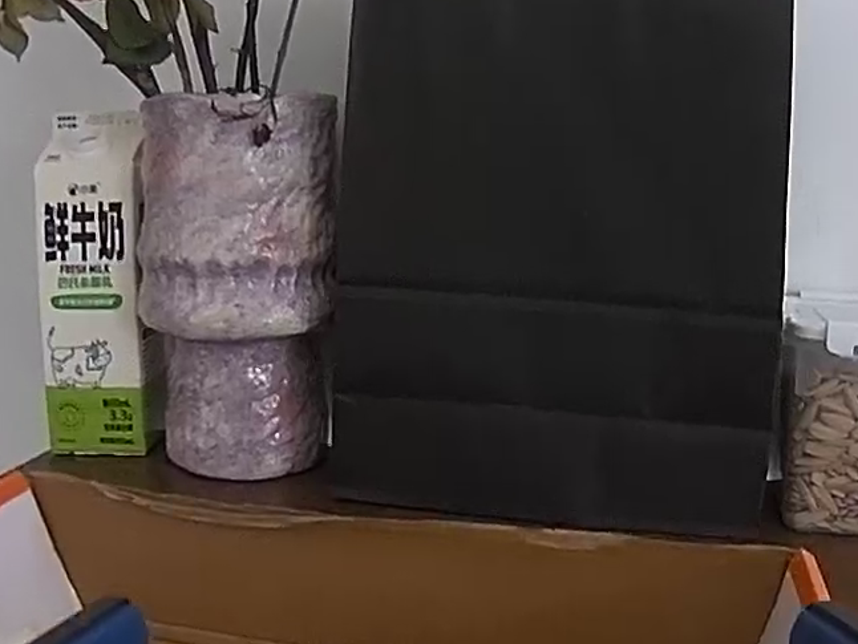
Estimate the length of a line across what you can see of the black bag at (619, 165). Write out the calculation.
Physical size ≈ 25.0 cm
Endpoints: (343, 153), (786, 173)
Apparent size = √((786 - 343)² + (173 - 153)²) = 443 px
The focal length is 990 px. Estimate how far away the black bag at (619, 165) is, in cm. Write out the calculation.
Distance from the camera = focal length × physical size / apparent size = 990 × 25.0 / 443 = 55.9 cm
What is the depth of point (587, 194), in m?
0.54
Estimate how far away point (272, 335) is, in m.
0.59
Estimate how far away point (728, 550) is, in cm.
35.7
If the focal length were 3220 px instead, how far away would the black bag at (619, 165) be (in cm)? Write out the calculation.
Distance from the camera = focal length × physical size / apparent size = 3220 × 25.0 / 443 = 181.7 cm
